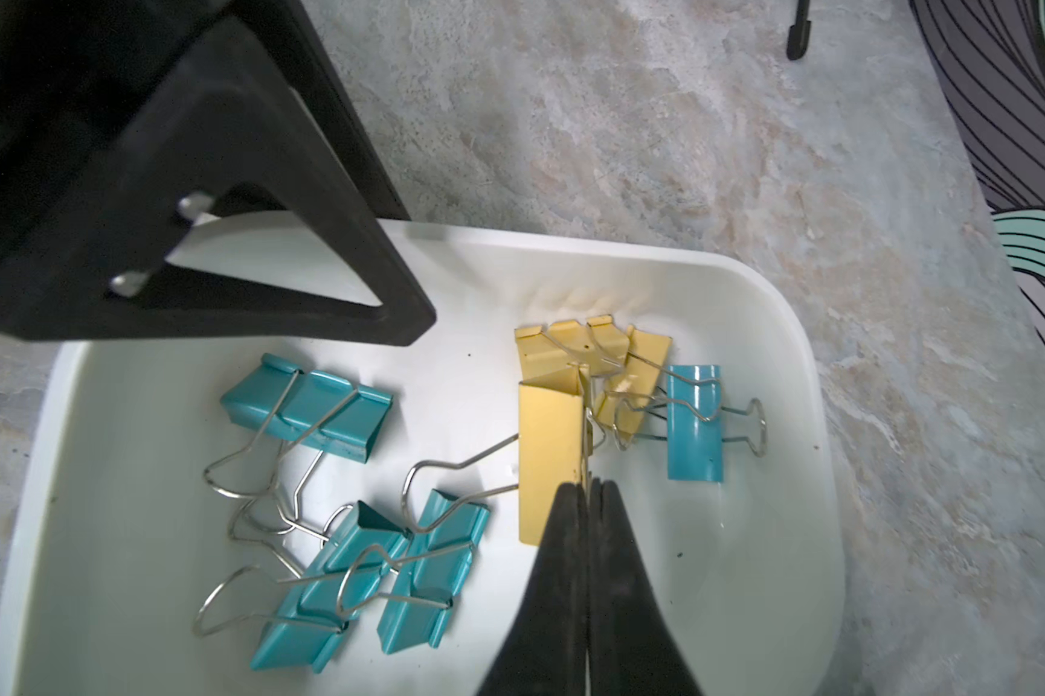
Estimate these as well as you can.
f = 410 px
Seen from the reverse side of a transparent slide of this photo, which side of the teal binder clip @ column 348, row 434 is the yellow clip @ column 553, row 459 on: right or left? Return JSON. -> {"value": "left"}
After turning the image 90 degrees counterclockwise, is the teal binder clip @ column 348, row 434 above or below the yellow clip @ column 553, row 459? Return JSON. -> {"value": "below"}
